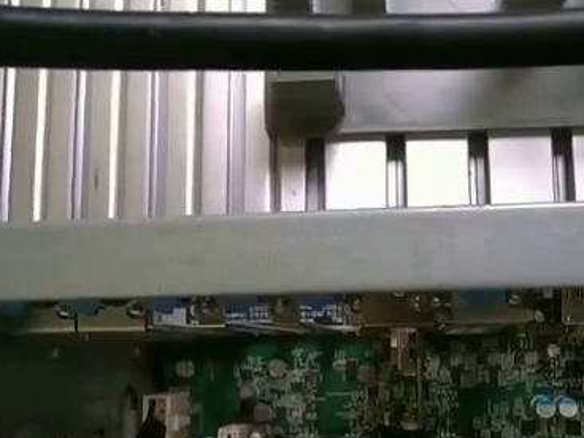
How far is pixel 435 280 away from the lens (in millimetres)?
119

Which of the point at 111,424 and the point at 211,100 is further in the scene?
the point at 211,100

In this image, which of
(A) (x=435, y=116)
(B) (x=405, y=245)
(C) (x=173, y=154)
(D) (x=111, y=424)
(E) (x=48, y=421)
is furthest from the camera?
(C) (x=173, y=154)

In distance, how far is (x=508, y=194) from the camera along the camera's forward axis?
0.289 meters

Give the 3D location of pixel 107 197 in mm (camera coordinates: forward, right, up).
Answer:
(319, -90, 10)

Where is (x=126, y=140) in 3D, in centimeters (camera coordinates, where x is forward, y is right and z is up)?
(32.5, -8.1, 3.8)

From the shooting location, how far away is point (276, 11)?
307 millimetres

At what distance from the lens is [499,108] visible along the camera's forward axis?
11.58 inches

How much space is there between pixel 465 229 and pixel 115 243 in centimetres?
7.1

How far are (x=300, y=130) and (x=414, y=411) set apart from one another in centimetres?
14.3

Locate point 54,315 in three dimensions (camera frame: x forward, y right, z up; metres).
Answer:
(0.176, -0.065, -0.027)

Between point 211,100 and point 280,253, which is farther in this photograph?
point 211,100

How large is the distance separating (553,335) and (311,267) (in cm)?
17.2

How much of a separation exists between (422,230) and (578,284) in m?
0.032

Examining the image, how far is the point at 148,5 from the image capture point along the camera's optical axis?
338 millimetres

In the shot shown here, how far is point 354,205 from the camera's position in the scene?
29.9 centimetres

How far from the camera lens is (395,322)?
16.1 centimetres

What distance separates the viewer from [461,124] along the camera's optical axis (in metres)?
0.296

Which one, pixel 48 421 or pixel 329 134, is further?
pixel 329 134

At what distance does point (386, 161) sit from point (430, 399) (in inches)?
4.51

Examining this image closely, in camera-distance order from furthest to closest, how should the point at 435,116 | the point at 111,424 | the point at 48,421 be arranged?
the point at 435,116
the point at 111,424
the point at 48,421

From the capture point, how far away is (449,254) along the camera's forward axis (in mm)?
119

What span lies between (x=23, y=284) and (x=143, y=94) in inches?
8.29
